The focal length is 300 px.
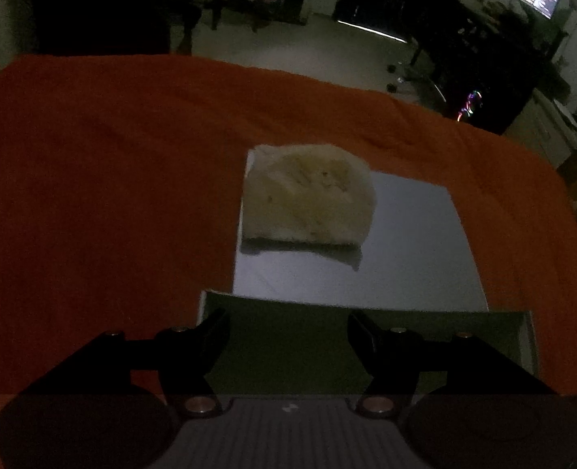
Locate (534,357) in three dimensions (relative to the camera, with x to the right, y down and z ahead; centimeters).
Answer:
(25.5, 12.5, 21.6)

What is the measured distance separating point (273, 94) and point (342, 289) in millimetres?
415

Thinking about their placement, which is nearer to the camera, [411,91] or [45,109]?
[45,109]

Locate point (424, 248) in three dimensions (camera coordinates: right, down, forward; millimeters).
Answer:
(185, 18, 385)

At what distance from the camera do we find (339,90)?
0.61m

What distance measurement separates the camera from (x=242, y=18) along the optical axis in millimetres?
1995

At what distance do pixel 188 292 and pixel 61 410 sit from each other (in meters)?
0.29

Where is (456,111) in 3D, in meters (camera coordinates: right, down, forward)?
(0.844, -0.625, 1.269)

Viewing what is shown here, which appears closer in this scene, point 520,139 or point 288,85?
point 288,85

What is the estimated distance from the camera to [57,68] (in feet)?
1.75

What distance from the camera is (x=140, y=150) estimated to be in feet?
1.38

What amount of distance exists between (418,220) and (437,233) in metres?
0.04

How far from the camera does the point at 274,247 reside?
343mm

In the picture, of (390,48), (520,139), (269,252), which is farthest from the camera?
(390,48)

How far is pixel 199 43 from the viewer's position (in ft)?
5.46

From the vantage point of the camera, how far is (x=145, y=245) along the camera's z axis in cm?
34.4

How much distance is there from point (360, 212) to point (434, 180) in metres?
0.28

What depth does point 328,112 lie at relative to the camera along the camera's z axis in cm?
55.6

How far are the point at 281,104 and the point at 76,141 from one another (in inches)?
15.11

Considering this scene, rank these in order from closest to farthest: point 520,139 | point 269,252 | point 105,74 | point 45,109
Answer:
point 269,252 < point 45,109 < point 105,74 < point 520,139

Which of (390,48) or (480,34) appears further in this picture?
(390,48)

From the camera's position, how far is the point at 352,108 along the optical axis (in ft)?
1.89

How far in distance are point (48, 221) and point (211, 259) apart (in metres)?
0.25
